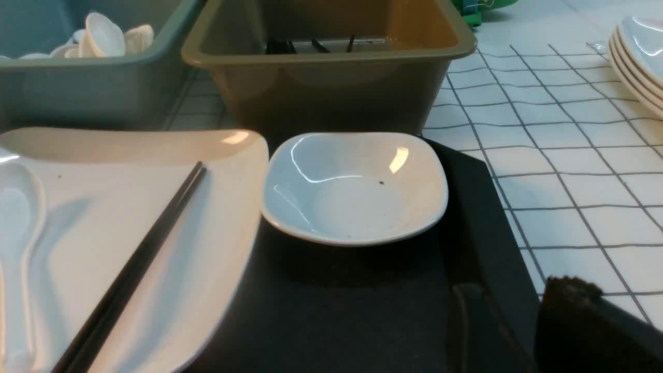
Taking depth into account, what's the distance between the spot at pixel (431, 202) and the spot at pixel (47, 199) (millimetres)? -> 293
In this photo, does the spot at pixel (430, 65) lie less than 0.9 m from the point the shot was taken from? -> yes
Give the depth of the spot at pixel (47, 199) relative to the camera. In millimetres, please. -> 366
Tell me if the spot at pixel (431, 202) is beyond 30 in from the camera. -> no
